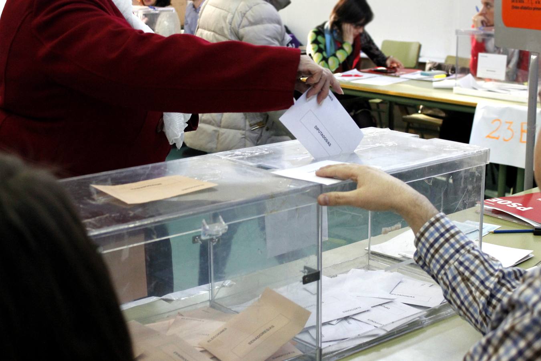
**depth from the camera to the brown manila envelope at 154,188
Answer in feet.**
5 ft

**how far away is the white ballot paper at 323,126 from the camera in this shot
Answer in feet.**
6 ft

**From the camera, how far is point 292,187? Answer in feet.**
5 ft

